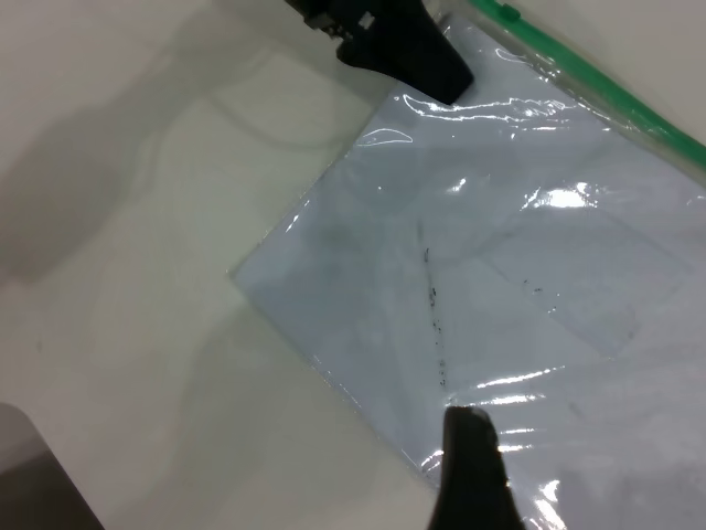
Comparing the spot at (396,394) and the spot at (153,289), the smaller distance from the camera belongs to the spot at (396,394).
Between the spot at (557,129) and the spot at (148,96), the one lying at greater depth is the spot at (148,96).
The spot at (267,359) appears at a camera distance of 40.1 centimetres.
As far as I can tell, the spot at (400,292) is 38.5 centimetres from the camera.
The image puts the spot at (444,362) at a depth of 36.5 centimetres.
